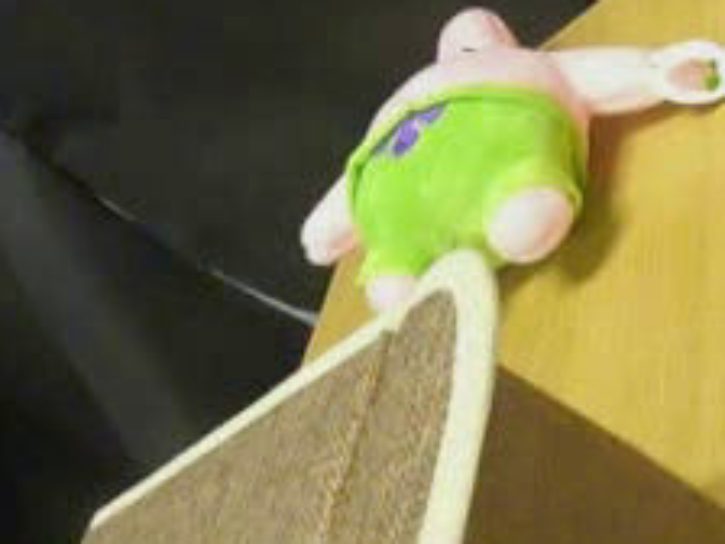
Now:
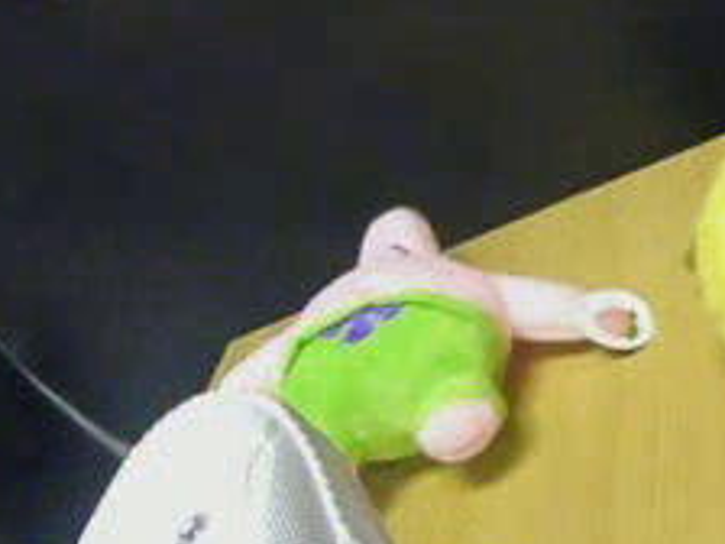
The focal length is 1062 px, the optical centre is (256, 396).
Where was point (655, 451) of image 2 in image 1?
out of view
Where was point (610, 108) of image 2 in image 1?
out of view
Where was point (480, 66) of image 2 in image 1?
out of view
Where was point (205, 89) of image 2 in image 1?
out of view
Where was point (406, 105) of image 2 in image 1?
out of view
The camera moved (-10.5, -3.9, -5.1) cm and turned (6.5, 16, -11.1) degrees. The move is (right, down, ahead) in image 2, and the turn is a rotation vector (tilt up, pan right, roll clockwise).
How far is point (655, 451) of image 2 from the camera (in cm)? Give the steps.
In image 1: out of view, so can't triangulate
Estimated depth ≈ 51.0 cm
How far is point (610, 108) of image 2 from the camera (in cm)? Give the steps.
In image 1: out of view, so can't triangulate
Estimated depth ≈ 76.7 cm
